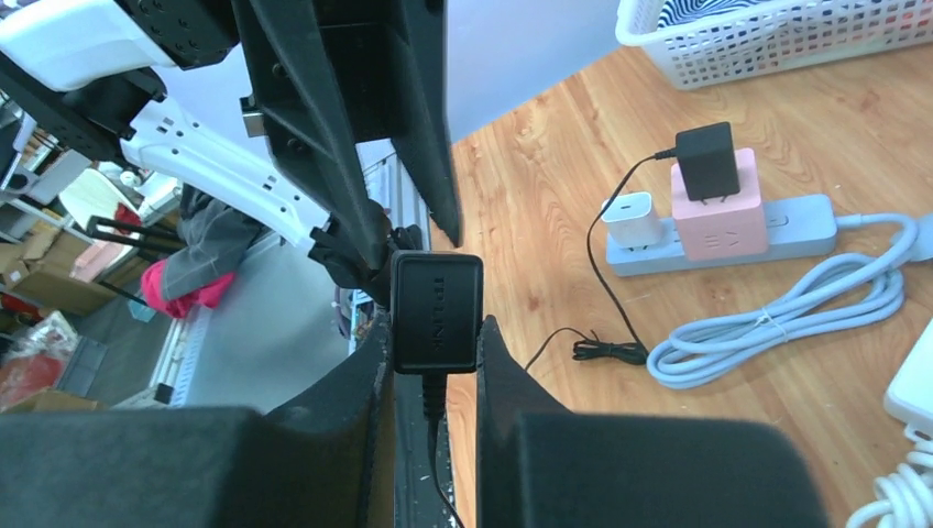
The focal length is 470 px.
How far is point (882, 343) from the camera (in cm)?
31.7
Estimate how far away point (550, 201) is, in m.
0.559
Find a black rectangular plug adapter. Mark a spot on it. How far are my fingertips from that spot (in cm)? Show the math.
Where the fingertips would meet: at (443, 323), depth ≈ 14.9 cm
Black rectangular plug adapter: at (436, 307), depth ≈ 13.4 cm
Ahead = object depth - fingertip depth = 13.4 - 14.9 = -1.5 cm
Right of the fingertips ≈ -0.1 cm
Down from the fingertips ≈ -0.6 cm
Straight-line distance = sqrt(ahead^2 + right^2 + down^2) = sqrt((-1.5)^2 + (-0.1)^2 + (-0.6)^2) = 1.6 cm
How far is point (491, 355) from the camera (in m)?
0.106
